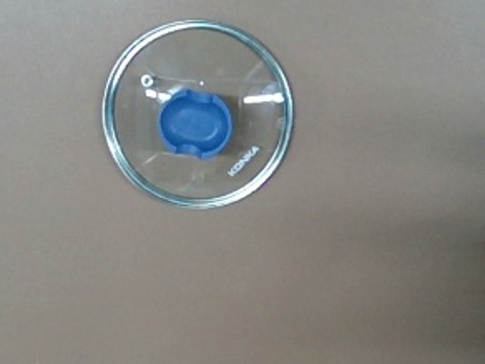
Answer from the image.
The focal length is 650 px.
The lid located at (198,102): how wide in millimetres?
=> 171 millimetres
